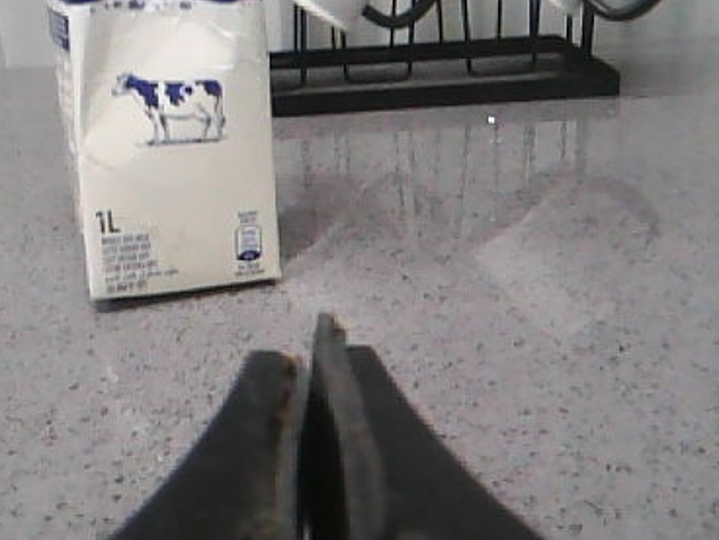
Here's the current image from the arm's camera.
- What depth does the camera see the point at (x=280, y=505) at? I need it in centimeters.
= 8.3
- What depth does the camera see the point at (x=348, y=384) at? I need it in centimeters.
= 10.9
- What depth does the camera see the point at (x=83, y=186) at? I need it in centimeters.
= 33.7
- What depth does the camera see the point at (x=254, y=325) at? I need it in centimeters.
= 34.8
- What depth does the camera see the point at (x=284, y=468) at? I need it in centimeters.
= 9.0
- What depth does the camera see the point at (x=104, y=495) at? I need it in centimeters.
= 26.2
